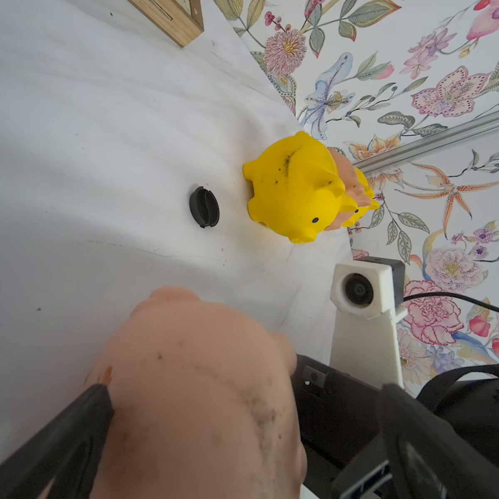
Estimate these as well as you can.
left/right shift for the yellow piggy bank at <300, 198> - right by 0.056 metres
